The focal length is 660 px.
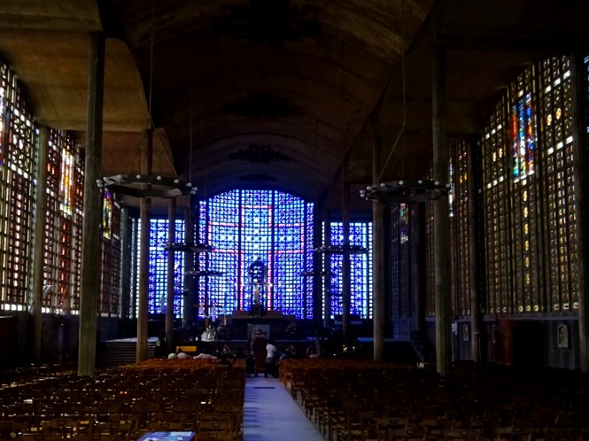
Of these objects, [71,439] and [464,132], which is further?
[464,132]

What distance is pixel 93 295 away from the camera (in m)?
19.6

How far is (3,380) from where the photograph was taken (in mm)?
18594

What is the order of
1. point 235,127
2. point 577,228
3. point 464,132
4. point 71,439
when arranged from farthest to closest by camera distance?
point 235,127, point 464,132, point 577,228, point 71,439

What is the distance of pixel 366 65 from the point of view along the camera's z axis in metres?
26.1

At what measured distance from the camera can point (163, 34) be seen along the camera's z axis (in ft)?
76.4

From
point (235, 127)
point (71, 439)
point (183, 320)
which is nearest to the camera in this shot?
point (71, 439)

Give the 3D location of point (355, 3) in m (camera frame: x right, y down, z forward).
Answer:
(2.04, -7.23, 22.33)

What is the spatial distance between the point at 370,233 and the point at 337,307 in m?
6.06

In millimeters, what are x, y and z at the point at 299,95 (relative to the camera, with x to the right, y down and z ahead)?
(260, -5981, 31860)

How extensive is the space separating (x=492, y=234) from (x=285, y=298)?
26.7m

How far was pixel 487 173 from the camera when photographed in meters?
27.3

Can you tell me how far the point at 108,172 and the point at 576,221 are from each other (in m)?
26.2

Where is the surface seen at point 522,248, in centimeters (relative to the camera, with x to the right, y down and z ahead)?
(826, 102, 2371)

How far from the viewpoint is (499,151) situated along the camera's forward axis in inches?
1026

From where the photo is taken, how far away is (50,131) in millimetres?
27349

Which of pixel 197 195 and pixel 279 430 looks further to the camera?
pixel 197 195

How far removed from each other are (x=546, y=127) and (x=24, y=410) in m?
18.8

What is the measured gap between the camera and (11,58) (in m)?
22.1

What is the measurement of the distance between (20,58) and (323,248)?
14381 mm

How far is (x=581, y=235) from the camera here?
19.0 meters

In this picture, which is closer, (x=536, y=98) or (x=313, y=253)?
(x=536, y=98)

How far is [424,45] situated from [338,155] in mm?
16300
